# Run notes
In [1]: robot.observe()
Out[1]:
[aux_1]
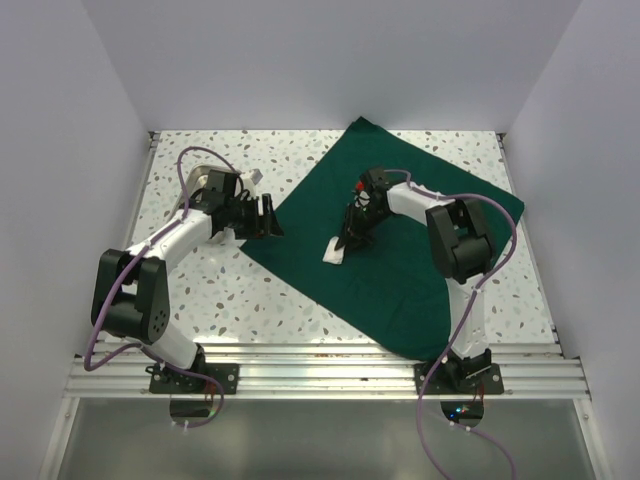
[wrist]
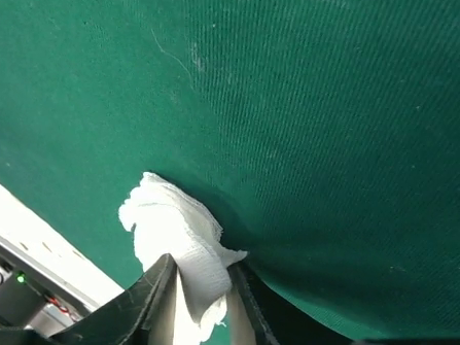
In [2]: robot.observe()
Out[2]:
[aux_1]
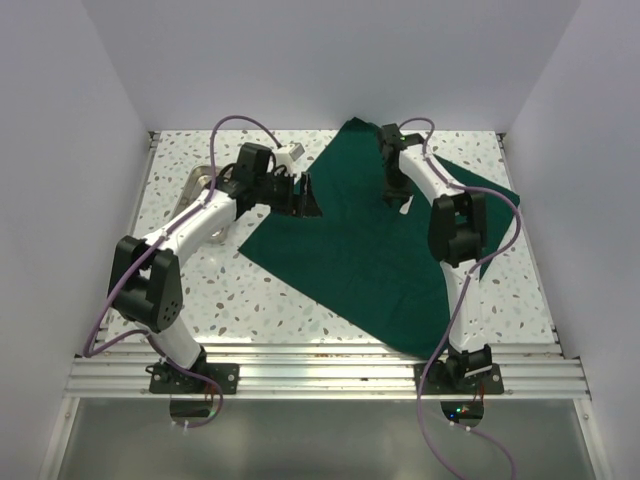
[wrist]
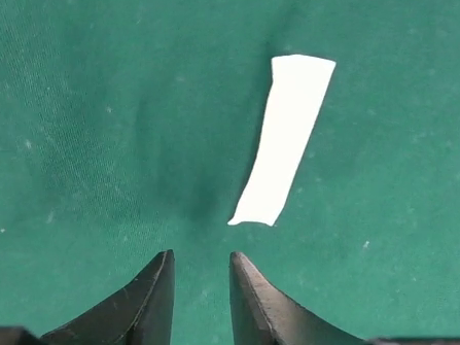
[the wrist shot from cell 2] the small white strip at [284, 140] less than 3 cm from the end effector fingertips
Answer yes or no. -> no
